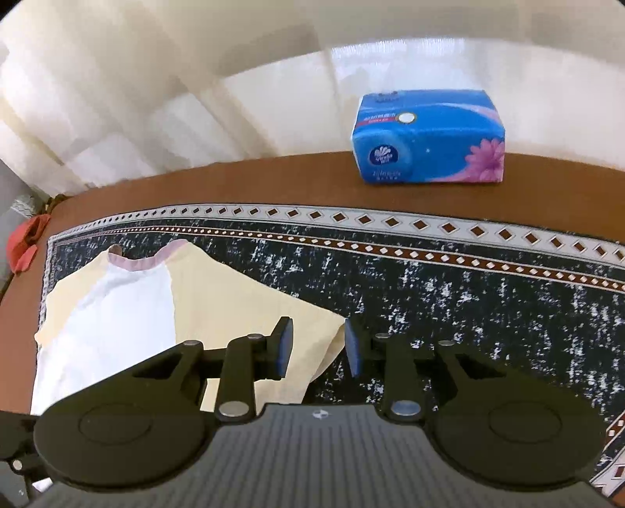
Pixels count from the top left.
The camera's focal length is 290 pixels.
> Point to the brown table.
(234,184)
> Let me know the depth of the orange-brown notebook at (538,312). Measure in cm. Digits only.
Not in frame
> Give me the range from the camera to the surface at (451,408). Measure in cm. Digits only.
5.3
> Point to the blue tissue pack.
(428,137)
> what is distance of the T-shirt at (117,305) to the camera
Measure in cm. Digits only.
27.6
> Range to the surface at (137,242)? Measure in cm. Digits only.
34.1
